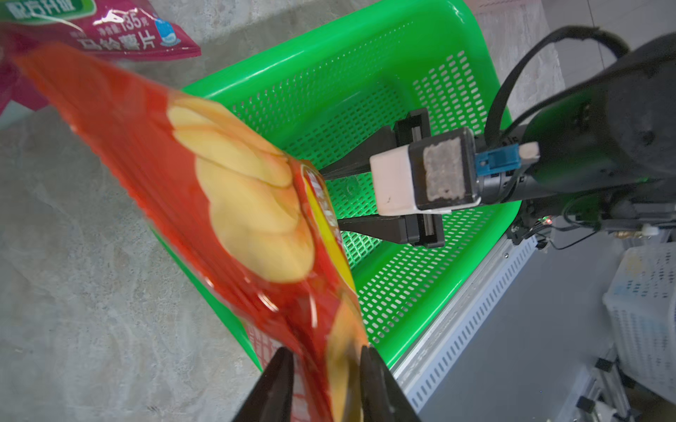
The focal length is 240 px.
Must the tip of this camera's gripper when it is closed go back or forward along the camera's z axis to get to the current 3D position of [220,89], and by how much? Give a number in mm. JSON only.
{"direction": "forward", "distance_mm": 63}

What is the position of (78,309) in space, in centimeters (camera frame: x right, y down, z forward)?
(-21.6, 7.2, 20.3)

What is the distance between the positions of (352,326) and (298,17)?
329mm

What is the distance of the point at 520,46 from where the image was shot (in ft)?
1.540

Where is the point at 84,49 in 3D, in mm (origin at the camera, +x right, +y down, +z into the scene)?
(-165, -109, 159)

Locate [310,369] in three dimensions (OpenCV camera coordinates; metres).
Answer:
(-0.006, 0.047, 0.080)

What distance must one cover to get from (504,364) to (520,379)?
65mm

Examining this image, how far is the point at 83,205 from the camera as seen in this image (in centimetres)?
20.5

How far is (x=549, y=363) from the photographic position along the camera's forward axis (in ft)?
1.668

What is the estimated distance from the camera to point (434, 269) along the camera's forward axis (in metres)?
0.274

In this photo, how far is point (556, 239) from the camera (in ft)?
1.692

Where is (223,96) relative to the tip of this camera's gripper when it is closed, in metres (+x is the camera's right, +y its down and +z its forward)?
(-0.072, -0.130, 0.067)

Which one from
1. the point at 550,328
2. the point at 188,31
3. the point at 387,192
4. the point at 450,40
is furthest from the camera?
the point at 550,328

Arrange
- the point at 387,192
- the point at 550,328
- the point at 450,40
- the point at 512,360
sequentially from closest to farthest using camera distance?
the point at 387,192 < the point at 450,40 < the point at 512,360 < the point at 550,328

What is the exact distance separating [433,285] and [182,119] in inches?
10.29

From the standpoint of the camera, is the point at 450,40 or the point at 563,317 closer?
the point at 450,40

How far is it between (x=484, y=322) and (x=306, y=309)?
46.5 centimetres

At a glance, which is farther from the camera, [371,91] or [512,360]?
[512,360]

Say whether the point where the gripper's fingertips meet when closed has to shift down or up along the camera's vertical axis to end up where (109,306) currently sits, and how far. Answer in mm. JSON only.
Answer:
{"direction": "down", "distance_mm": 21}

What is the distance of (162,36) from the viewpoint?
0.172 meters

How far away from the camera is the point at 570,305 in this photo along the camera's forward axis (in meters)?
0.542

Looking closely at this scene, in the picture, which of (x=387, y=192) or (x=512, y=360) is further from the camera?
(x=512, y=360)

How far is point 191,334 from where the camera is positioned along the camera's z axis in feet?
0.780

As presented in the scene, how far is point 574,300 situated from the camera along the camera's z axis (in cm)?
55.0

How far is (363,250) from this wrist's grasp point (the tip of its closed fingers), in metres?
0.224

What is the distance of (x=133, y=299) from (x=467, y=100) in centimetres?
42.5

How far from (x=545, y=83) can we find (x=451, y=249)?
0.500m
